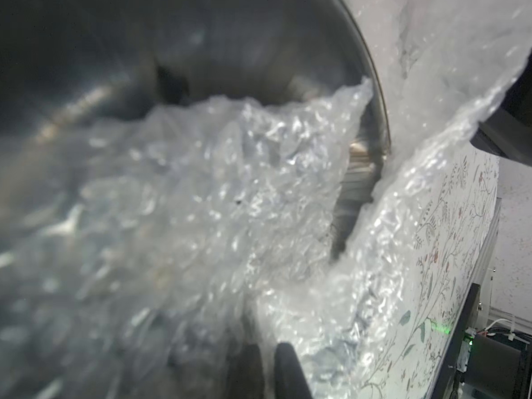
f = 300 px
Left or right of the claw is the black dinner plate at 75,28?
Left.
